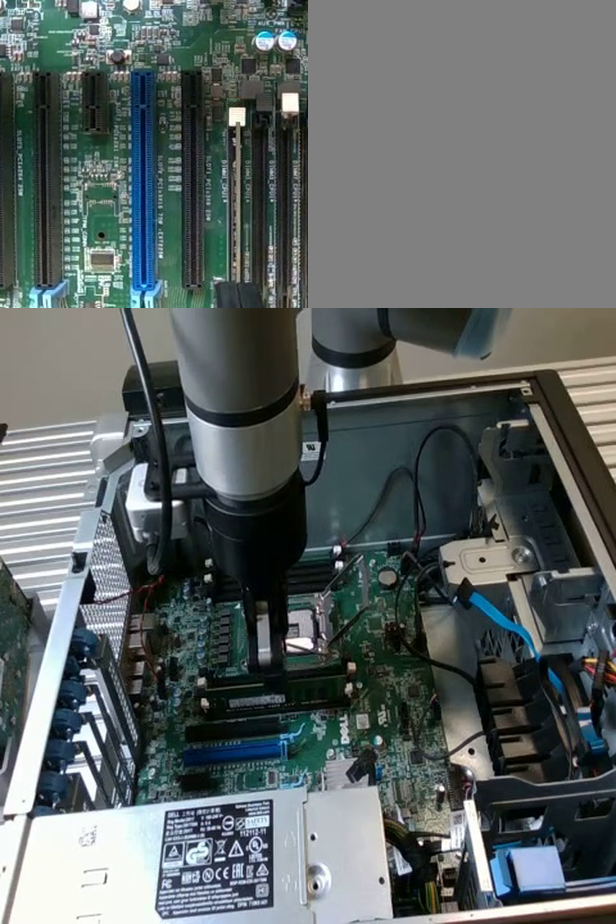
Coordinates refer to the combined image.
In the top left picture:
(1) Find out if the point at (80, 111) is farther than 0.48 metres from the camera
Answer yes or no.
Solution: No
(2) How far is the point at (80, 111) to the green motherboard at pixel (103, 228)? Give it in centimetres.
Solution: Approximately 5.1 centimetres.
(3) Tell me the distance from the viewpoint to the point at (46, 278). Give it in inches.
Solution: Looks like 7.5 inches.
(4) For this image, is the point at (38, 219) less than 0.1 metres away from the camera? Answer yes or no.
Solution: No
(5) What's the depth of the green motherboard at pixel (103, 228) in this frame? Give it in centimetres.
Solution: That's 19.6 centimetres.
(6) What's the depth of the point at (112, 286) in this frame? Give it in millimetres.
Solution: 197 millimetres, roughly.
